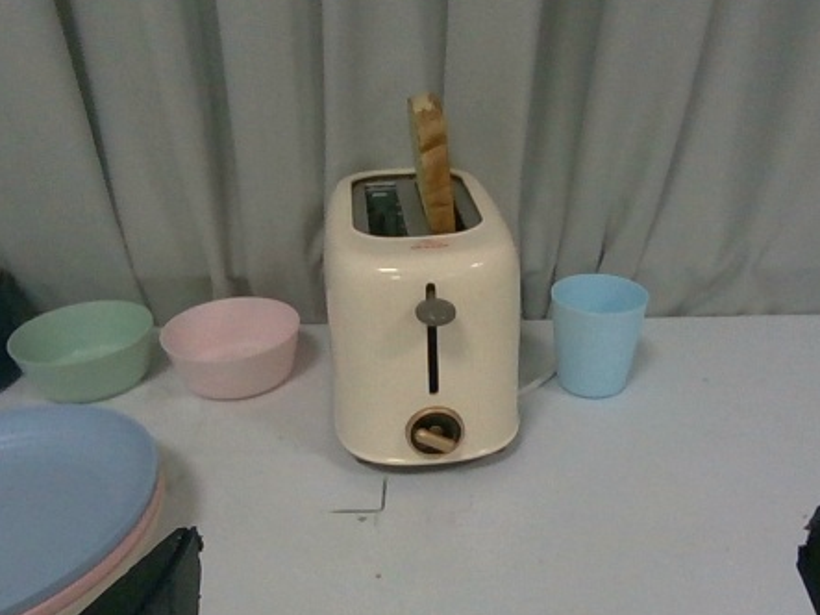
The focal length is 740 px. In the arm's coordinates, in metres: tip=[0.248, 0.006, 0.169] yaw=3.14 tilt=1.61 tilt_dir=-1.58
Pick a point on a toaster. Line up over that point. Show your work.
Toaster: pixel (424, 315)
Spot straight below the gripper: below the picture
Gap right in the picture ≈ -0.004 m
Gap up in the picture ≈ 0.328 m
Picture right, in the arm's axes = (cos(yaw), sin(yaw)) = (cos(3.14), sin(3.14)) = (-1.000, 0.002)
Picture up, in the arm's axes = (-sin(yaw), cos(yaw)) = (-0.002, -1.000)
Move = gap right × picture right + gap up × picture up = -0.004 × (-1.000, 0.002) + 0.328 × (-0.002, -1.000) = (0.003, -0.328) m
Target = tip + move = (0.248, 0.006) + (0.003, -0.328) = (0.251, -0.322) m
Distance to move = √(0.003² + (-0.328)²) = 0.328 m
Lined up already (within 0.02 m)? 0.328 ≥ 0.02, so no
